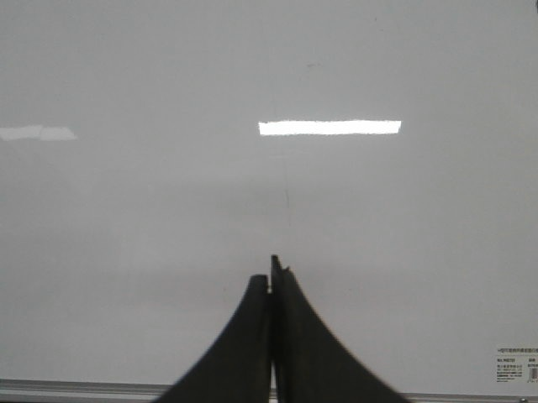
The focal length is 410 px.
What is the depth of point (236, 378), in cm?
6.7
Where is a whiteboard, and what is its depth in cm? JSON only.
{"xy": [127, 236], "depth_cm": 32.3}
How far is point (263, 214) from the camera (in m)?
0.31
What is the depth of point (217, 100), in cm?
30.9
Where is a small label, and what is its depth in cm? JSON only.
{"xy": [514, 362], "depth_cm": 30.6}
